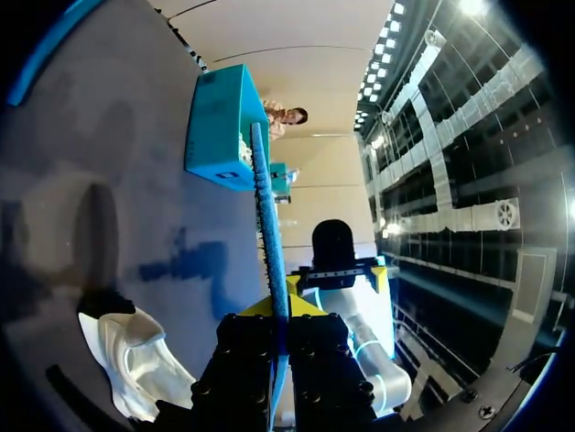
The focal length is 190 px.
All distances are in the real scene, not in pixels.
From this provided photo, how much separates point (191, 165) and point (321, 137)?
2670 mm

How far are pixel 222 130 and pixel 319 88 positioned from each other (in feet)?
7.05

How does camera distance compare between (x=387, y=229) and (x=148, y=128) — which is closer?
(x=148, y=128)

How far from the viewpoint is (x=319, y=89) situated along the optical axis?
1.98 metres

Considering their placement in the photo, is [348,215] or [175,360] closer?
[175,360]

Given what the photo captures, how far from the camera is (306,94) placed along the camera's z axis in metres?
2.07

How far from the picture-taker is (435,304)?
3.41m

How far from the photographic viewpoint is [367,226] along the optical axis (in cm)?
230.9

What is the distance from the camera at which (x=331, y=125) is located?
8.631 feet

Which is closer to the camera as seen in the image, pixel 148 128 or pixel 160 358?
pixel 160 358

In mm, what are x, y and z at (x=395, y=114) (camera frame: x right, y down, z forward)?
(3362, -3162, 4712)

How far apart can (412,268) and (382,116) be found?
501.9 centimetres

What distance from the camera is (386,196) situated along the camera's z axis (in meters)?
6.07

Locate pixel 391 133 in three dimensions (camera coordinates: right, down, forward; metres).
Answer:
(3.413, -2.720, 5.294)

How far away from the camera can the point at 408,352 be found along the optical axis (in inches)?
161.08

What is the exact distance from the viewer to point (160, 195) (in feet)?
1.03

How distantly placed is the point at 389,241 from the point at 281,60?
6152 millimetres
